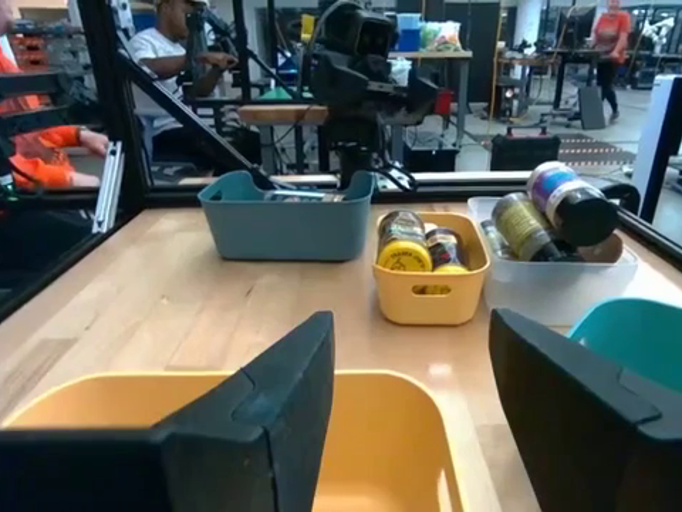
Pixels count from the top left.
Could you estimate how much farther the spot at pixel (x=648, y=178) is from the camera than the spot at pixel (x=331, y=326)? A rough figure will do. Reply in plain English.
About 256 cm further away.

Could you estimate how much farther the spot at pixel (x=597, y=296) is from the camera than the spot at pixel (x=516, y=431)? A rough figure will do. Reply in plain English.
About 32 cm further away.

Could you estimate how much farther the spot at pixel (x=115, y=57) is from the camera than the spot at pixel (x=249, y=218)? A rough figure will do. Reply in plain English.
About 13 cm further away.

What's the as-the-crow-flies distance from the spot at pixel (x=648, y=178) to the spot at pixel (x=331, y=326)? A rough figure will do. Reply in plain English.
Roughly 320 cm in a straight line.

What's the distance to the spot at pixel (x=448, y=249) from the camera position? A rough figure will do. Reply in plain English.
About 45 cm.

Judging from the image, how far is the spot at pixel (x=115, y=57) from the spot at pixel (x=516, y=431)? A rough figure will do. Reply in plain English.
The distance is about 76 cm.

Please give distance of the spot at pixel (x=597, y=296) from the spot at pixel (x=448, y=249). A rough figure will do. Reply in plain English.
I get 14 cm.

